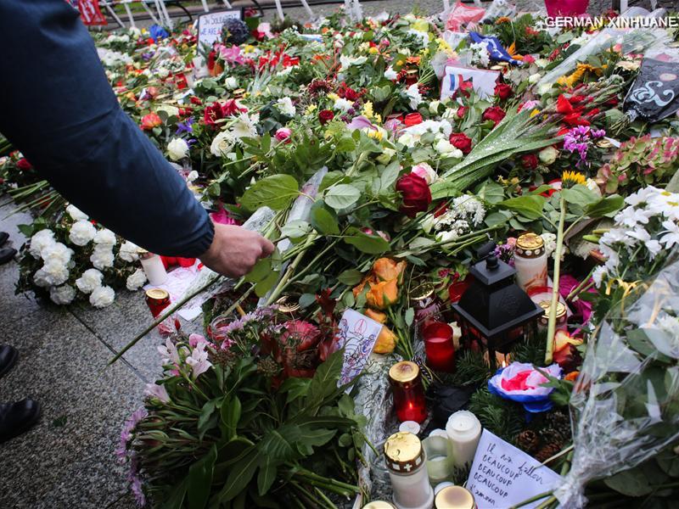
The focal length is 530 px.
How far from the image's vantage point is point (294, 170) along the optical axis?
6.38 feet

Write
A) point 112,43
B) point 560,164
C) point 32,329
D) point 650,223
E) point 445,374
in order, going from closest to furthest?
point 650,223, point 445,374, point 560,164, point 32,329, point 112,43

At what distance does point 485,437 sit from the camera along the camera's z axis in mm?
1141

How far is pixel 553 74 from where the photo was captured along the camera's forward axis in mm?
2413

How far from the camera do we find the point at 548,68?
8.38 feet

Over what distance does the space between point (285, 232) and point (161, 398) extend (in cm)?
66

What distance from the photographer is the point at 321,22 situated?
5.24 meters

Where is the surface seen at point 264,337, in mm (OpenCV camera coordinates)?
(-185, 205, 1315)

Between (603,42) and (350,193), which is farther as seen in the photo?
(603,42)

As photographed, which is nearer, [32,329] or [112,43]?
[32,329]

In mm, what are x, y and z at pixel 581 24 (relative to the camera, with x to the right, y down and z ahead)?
(1432, -1362, 3091)

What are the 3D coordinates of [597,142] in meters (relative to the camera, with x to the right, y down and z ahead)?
(0.96, -0.42, 1.95)

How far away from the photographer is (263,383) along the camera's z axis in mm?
1287

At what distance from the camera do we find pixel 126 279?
2615 mm

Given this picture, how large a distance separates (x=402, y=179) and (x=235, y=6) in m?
8.05

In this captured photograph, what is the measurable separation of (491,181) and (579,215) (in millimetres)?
427

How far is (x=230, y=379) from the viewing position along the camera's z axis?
4.11 ft

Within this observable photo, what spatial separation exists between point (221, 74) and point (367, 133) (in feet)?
8.39

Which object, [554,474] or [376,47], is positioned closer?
[554,474]

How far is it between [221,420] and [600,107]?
77.8 inches

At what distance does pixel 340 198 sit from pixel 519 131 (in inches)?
33.5

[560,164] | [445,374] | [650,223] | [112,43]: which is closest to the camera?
[650,223]

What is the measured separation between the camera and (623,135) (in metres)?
2.06
